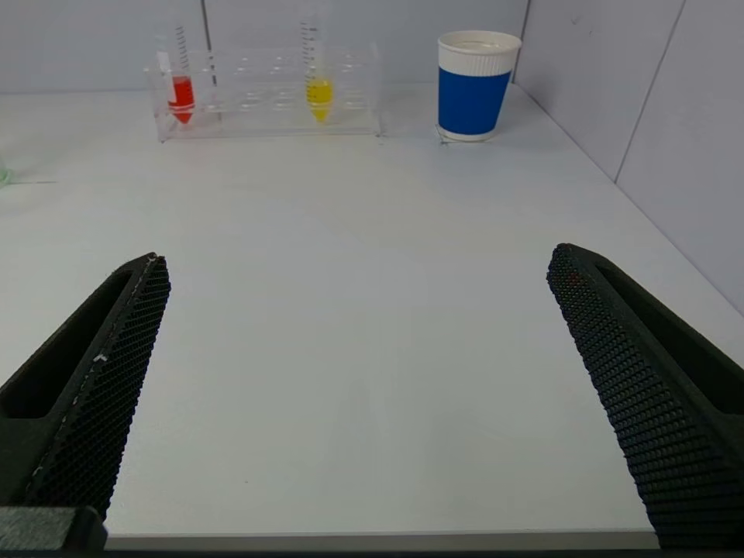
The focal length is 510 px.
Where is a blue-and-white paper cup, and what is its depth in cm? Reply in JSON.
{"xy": [476, 51], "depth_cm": 44.5}
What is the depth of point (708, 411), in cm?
7.5
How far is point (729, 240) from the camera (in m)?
0.313
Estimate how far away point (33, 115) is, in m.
0.608
